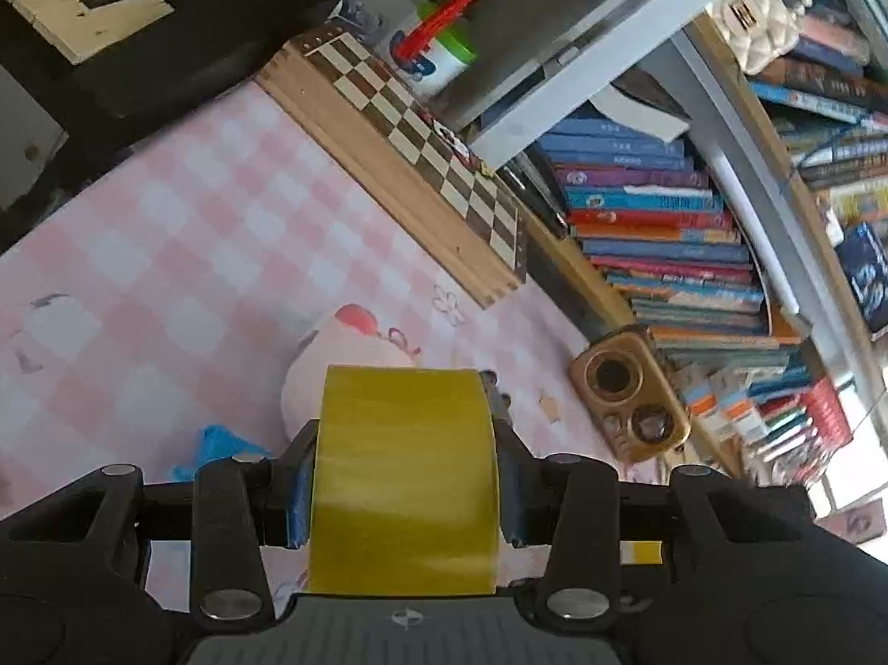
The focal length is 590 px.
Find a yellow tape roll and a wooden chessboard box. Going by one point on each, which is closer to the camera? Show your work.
Yellow tape roll: pixel (405, 496), depth ≈ 10.9 cm
Wooden chessboard box: pixel (347, 100), depth ≈ 44.8 cm
Compare the depths: 10.9 < 44.8
Closer: yellow tape roll
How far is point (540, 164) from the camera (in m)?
0.65
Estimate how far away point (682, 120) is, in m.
0.58
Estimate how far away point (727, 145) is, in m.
0.70
